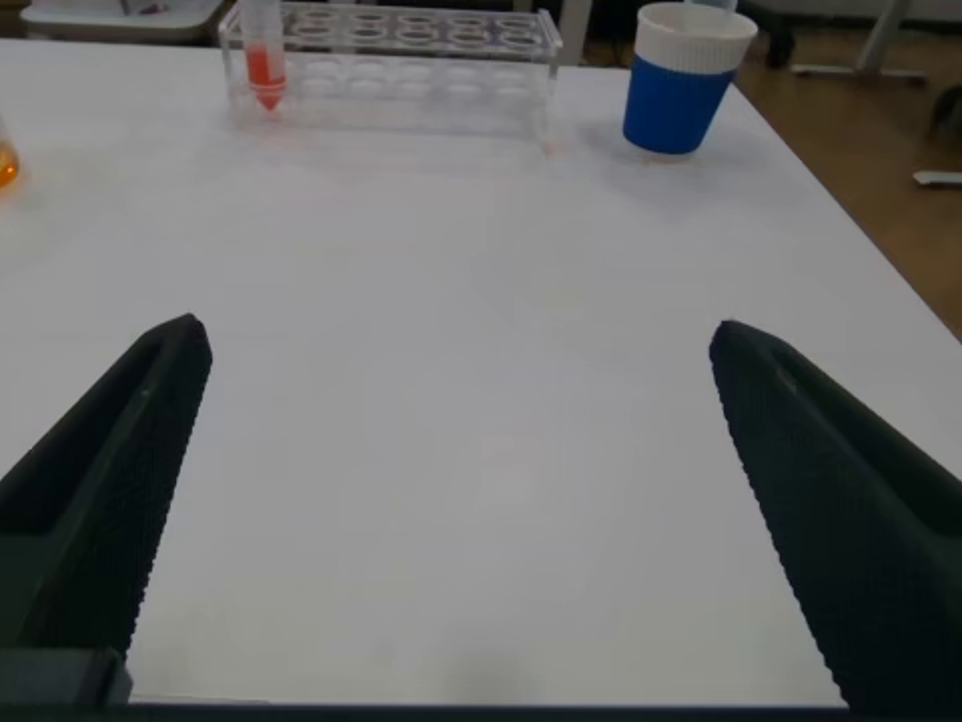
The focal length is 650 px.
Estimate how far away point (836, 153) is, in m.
2.174
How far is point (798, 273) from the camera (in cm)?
39.2
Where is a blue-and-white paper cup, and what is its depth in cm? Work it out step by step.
Pixel: (690, 37)
Endpoints: (632, 71), (727, 86)
Apparent size = √((727 − 632)² + (86 − 71)²) = 96 px
Actual size ≈ 6.5 cm
Distance from the camera = focal length × actual size ÷ apparent size = 650 × 6.5 ÷ 96 = 44.0 cm
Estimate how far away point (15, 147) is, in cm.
46.8
